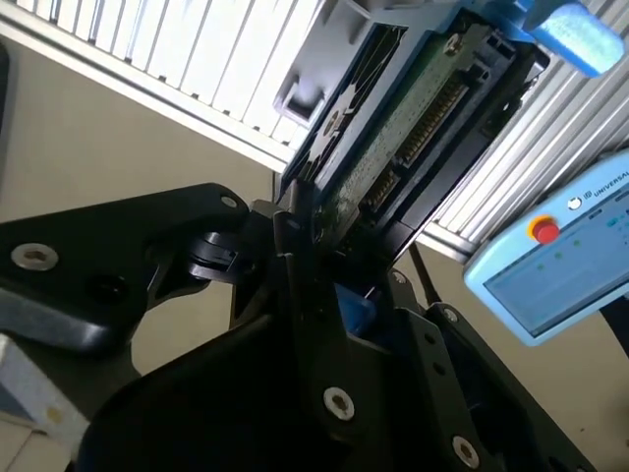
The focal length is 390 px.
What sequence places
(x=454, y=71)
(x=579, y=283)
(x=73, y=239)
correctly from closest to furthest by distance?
(x=73, y=239) → (x=454, y=71) → (x=579, y=283)

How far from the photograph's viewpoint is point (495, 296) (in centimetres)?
57.2

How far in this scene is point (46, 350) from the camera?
2.53 inches

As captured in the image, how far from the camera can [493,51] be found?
97mm

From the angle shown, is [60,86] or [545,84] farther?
[60,86]

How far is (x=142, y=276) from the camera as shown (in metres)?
0.08

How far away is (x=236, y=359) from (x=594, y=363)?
8.154ft

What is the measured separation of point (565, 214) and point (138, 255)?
556 millimetres

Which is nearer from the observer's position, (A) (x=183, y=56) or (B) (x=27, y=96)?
(A) (x=183, y=56)

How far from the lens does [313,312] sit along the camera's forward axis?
0.286 ft

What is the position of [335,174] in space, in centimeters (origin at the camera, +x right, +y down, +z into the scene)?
(0.8, -2.2, 14.1)

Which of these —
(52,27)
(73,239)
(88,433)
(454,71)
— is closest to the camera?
(88,433)

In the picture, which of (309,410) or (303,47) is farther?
(303,47)

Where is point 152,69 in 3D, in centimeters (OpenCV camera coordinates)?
(-18.8, -19.3, 45.3)

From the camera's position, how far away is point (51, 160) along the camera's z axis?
54.58 inches

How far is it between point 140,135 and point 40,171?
1.412 ft

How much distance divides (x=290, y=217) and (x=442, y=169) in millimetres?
49

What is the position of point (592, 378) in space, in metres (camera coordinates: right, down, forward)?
(1.481, 0.763, 2.039)

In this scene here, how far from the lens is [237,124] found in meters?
0.48

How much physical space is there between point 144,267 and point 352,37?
1.312ft

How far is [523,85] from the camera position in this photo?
0.10 metres

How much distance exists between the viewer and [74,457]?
5.9cm

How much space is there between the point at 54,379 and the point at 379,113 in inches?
4.48
